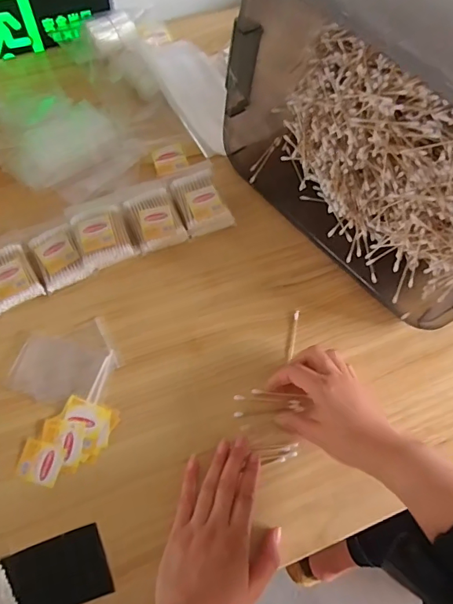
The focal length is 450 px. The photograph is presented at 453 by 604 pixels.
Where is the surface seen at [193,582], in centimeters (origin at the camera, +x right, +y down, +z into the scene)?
(-2.9, 24.7, 39.8)

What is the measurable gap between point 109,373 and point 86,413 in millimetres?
47

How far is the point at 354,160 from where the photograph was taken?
52.7 cm

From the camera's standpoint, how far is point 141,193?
0.567 metres

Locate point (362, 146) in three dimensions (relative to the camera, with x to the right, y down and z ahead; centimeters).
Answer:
(15.4, -17.6, 51.2)

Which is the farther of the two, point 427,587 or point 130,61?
point 130,61

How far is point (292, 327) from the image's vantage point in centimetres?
53.1

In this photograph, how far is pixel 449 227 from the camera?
1.636 feet

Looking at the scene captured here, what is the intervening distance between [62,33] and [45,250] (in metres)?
0.378

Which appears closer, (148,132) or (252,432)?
(252,432)

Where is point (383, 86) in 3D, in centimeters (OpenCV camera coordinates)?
(16.6, -22.8, 47.8)

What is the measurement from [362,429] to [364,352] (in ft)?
0.477

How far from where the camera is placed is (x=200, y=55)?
2.295 ft

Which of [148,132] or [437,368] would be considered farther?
[148,132]

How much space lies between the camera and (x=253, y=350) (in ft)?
1.722

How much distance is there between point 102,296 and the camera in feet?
1.769

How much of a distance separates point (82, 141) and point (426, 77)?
43.6cm

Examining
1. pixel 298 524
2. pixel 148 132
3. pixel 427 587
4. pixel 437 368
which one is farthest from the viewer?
pixel 148 132

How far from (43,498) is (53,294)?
0.221m

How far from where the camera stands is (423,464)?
377mm

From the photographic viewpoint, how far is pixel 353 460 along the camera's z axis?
41.0cm

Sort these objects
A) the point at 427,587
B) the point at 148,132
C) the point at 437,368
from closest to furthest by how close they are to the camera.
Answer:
the point at 427,587 → the point at 437,368 → the point at 148,132

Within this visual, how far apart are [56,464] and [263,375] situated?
23.6cm
